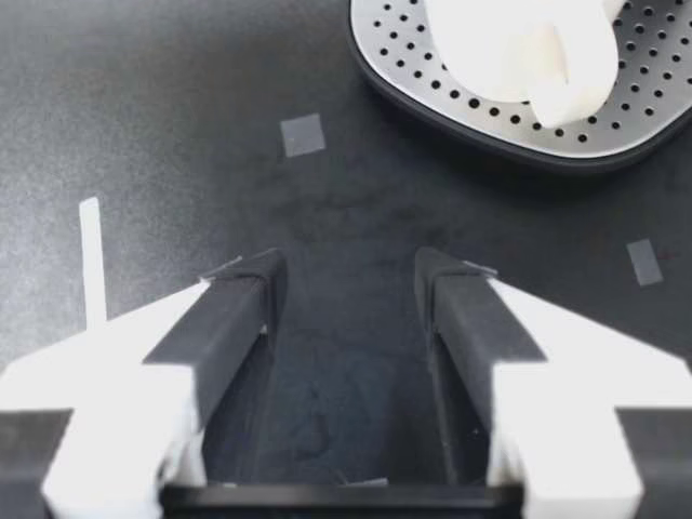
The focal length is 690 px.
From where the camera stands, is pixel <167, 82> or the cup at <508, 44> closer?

cup at <508, 44>

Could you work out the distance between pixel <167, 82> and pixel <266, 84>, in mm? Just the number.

51

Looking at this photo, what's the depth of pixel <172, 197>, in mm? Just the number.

329

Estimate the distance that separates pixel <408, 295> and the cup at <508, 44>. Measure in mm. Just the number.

116

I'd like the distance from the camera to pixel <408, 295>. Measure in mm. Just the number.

304

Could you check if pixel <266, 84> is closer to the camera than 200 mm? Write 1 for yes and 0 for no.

0

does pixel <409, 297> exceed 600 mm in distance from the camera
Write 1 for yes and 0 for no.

0

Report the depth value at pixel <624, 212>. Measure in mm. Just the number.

301

